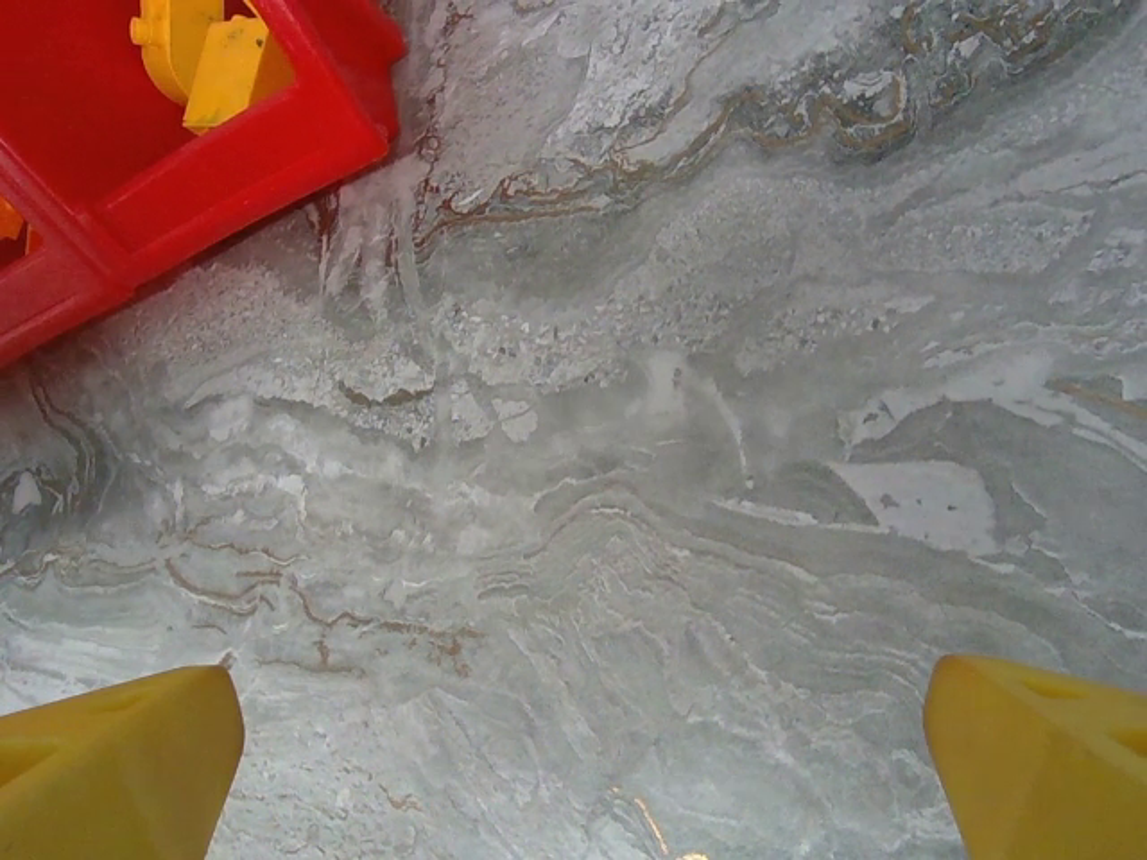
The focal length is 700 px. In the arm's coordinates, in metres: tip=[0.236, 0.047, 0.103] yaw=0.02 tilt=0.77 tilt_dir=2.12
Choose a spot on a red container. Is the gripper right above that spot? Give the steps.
Red container: at (126, 196)
Spot straight below the gripper: (741, 636)
Gap right in the image ≈ -0.181 m
Gap up in the image ≈ 0.141 m
Image right, in the arm's axes = (cos(yaw), sin(yaw)) = (cos(0.02), sin(0.02)) = (1.000, 0.020)
Image up, in the arm's axes = (-sin(yaw), cos(yaw)) = (-0.020, 1.000)
Move = gap right · image right + gap up · image up = -0.181 · (1.000, 0.020) + 0.141 · (-0.020, 1.000) = (-0.184, 0.137) m
Target = tip + move = (0.236, 0.047) + (-0.184, 0.137) = (0.052, 0.184) m
Distance to move = √((-0.184)² + 0.137²) = 0.229 m
Lined up (within 0.02 m)? 0.229 ≥ 0.02, so no
